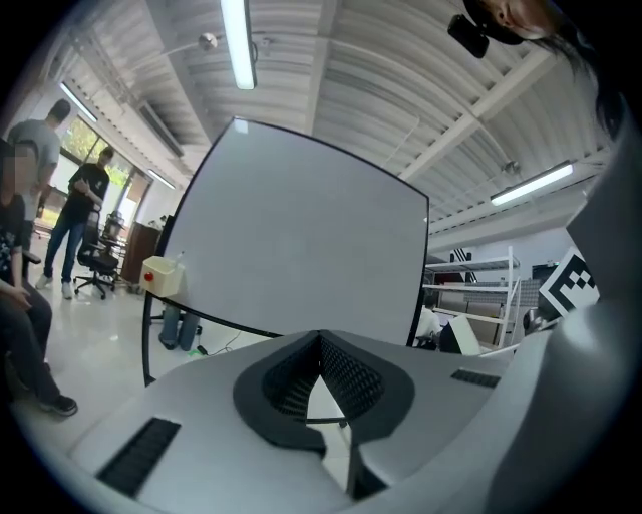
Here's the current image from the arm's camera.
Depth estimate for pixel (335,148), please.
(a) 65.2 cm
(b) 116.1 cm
(a) 65.2 cm
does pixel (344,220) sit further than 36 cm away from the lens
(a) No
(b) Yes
(b) Yes
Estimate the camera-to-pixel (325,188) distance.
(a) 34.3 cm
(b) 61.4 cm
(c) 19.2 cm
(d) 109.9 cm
(b) 61.4 cm
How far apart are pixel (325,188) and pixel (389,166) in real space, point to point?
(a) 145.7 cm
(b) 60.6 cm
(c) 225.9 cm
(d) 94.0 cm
(c) 225.9 cm
